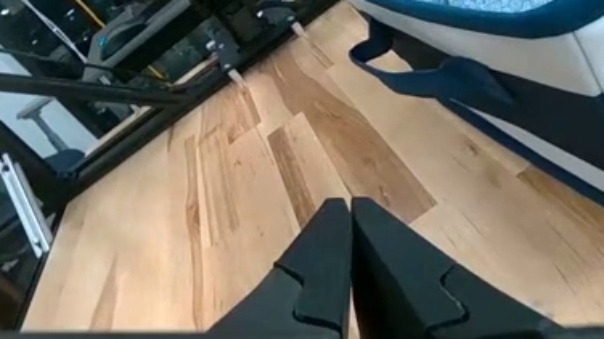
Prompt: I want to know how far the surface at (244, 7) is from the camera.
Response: 695 millimetres

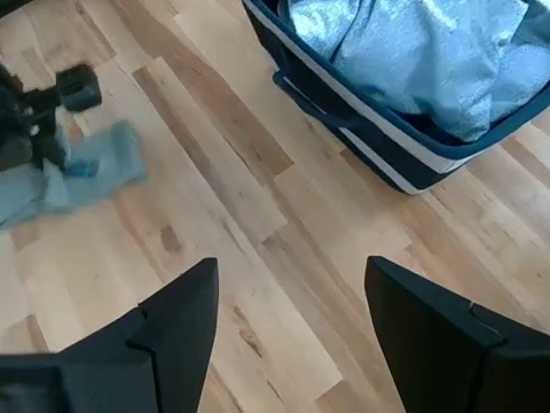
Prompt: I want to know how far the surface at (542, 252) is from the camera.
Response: 349 millimetres

